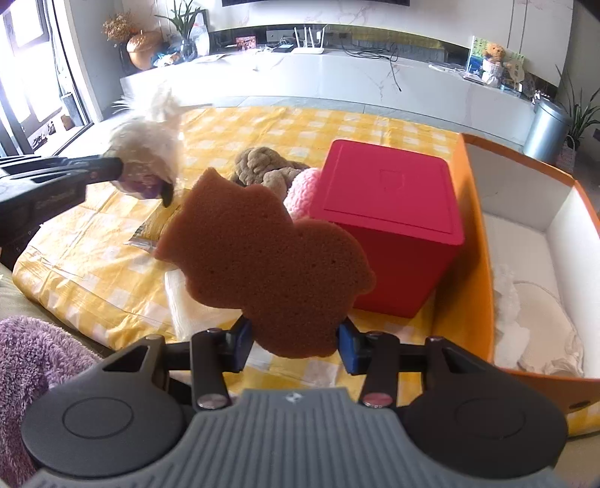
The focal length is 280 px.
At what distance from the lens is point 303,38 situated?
4.794ft

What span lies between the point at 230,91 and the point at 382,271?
195.4cm

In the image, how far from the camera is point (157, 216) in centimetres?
32.0

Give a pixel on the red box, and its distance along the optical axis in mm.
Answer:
(390,221), 192 mm

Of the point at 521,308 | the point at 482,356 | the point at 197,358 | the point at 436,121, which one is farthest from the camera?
the point at 436,121

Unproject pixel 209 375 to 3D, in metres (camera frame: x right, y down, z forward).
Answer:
(-0.024, 0.034, 0.070)

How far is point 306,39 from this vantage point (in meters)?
1.460

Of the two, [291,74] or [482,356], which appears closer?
[482,356]

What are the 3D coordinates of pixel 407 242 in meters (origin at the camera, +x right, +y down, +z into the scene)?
(0.078, -0.007, 0.188)

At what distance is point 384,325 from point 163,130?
263 mm

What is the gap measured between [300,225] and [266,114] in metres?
0.542

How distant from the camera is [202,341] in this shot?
90 mm

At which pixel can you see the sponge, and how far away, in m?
(263, 259), 0.118 m

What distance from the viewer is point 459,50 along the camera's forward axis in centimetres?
123.4

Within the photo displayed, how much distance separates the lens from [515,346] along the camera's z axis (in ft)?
0.676

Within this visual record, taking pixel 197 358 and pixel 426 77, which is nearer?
pixel 197 358

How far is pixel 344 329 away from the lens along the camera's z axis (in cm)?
11.0

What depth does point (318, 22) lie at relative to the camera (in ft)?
4.549

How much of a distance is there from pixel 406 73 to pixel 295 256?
1.700m
